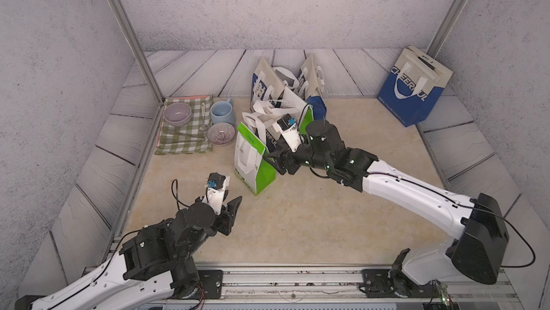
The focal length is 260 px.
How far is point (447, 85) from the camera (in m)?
0.986
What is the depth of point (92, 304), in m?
0.469
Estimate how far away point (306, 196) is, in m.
0.928
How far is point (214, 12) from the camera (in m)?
0.959
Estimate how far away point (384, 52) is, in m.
1.093
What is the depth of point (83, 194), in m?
0.763
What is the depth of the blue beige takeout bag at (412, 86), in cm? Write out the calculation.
True size ≈ 29.0 cm
Endpoints: (394, 118), (430, 55)
Size in the image = √((430 − 394)² + (118 − 55)²) = 73 px
Distance from the camera = focal length × true size ÷ size in the image = 260 × 29.0 ÷ 73 = 103.3 cm
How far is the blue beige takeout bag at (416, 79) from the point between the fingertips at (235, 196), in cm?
79.6
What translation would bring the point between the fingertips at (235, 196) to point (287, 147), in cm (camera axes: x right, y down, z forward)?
13.6, -13.8, -4.8
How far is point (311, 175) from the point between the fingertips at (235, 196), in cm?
21.3
